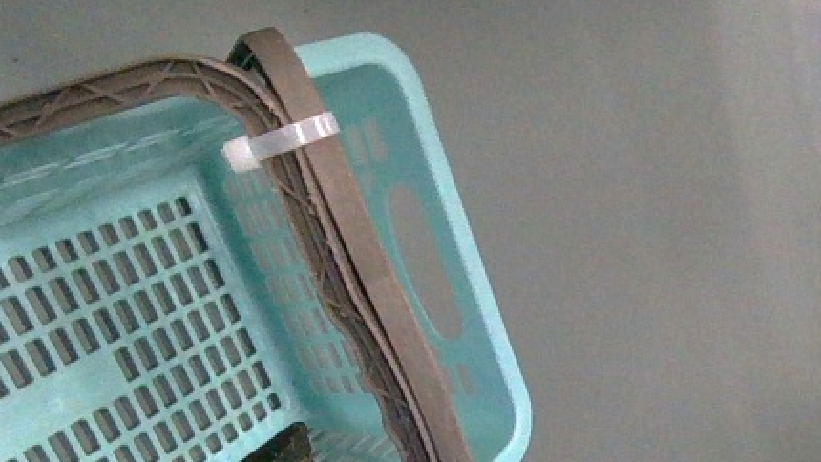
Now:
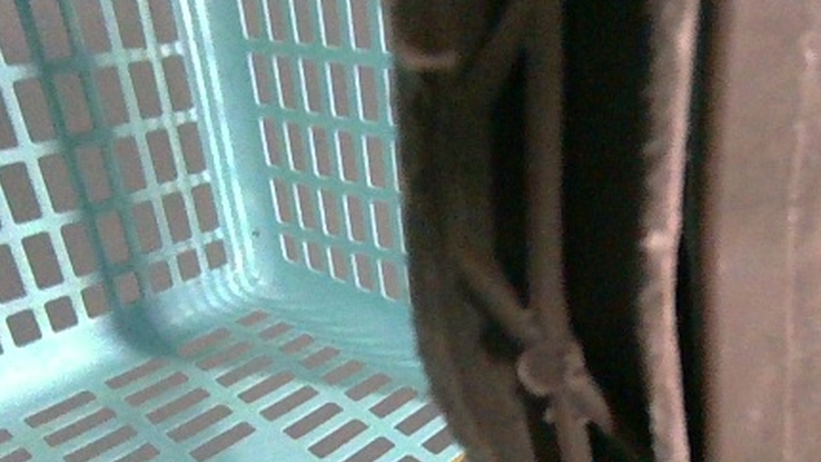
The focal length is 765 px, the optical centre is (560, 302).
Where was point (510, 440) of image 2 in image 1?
moved
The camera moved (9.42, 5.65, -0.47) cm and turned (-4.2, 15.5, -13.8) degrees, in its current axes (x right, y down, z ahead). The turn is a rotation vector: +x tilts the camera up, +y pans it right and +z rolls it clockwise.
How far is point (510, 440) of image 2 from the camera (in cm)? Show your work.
In image 1: it moved, so can't triangulate
Depth by eye: about 7.4 cm
